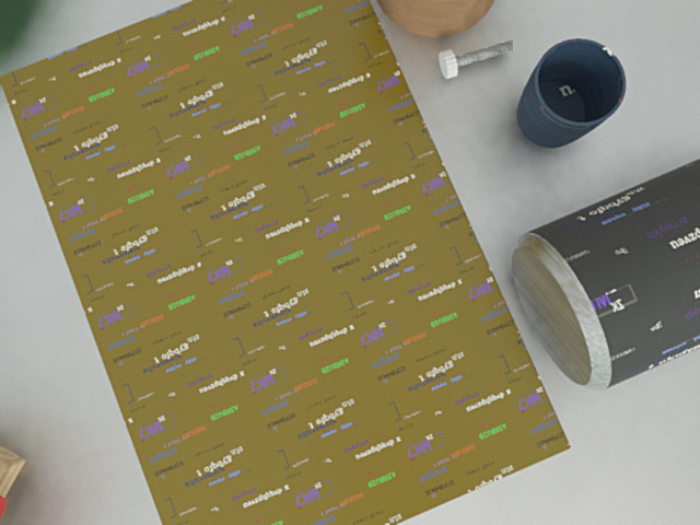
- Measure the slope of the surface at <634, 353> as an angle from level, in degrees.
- 41 deg
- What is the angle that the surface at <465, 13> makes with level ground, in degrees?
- 88 deg
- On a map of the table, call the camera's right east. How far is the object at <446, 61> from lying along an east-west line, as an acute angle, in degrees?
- 17 deg
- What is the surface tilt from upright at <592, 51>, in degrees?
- 1 deg
